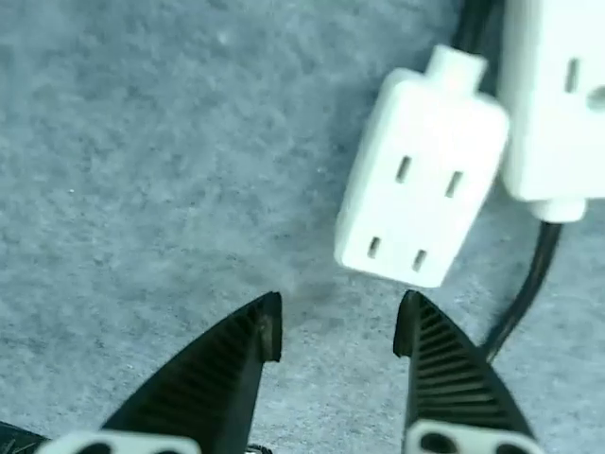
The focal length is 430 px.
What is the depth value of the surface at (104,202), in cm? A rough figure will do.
14 cm.
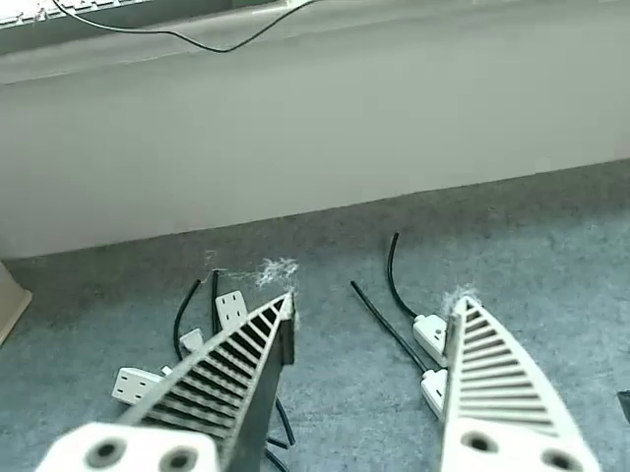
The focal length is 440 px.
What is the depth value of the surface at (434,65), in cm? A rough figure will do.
48 cm.
